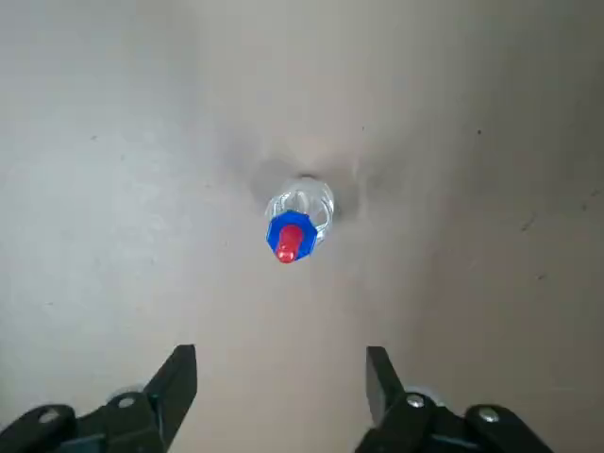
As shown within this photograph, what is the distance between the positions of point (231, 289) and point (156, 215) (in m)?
0.110

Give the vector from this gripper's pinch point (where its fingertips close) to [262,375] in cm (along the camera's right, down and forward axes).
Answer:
(-3.8, 11.5, 26.5)

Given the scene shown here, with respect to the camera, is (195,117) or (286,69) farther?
(195,117)

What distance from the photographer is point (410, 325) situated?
38.0 centimetres

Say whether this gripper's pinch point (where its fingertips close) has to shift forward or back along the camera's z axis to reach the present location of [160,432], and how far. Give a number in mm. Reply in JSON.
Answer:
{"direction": "back", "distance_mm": 43}

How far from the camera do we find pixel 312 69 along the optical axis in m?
0.319

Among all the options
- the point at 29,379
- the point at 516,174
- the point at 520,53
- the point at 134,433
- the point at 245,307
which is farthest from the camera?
the point at 29,379

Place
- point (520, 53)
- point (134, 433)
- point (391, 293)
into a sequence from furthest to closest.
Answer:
1. point (391, 293)
2. point (520, 53)
3. point (134, 433)

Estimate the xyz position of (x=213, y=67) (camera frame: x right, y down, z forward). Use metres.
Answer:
(-0.081, -0.146, 0.329)

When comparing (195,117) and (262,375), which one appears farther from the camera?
(262,375)

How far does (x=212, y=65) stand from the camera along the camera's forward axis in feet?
1.077

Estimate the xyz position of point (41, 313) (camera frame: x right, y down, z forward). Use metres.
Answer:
(-0.313, 0.102, 0.433)

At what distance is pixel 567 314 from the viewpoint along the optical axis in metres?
0.357

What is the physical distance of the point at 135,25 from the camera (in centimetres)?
32.7

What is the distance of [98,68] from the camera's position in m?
0.342

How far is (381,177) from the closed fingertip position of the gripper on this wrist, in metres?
0.225

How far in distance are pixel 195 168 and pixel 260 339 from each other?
198mm

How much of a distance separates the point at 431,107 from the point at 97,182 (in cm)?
33.5

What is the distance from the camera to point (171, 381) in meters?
0.118

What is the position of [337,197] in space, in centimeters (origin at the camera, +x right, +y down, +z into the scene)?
(3.3, -2.9, 35.0)

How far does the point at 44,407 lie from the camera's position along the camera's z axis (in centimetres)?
9.9

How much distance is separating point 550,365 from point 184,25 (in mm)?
487

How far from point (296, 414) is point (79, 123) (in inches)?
15.61

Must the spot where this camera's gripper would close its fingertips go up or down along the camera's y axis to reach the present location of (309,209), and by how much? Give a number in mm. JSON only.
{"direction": "up", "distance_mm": 69}

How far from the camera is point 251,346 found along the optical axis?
1.350ft

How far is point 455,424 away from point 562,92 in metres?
0.316
